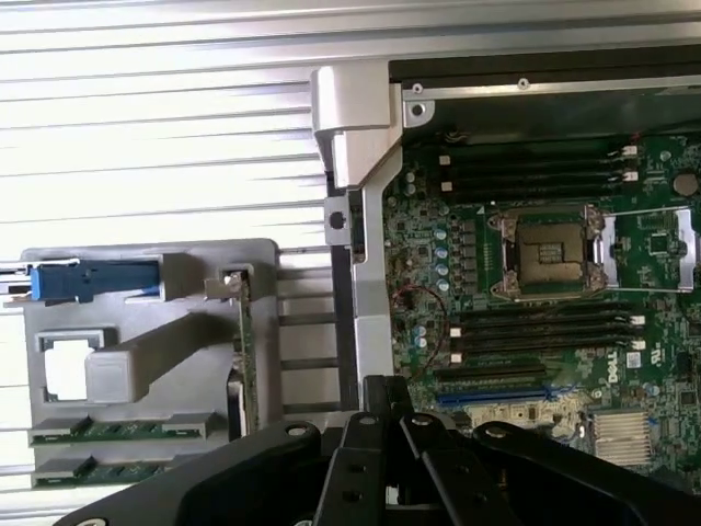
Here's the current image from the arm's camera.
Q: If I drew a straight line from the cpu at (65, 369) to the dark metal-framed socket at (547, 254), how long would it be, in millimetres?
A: 409
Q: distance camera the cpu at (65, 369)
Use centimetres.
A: 35.4
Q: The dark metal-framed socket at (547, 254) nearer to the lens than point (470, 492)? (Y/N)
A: N
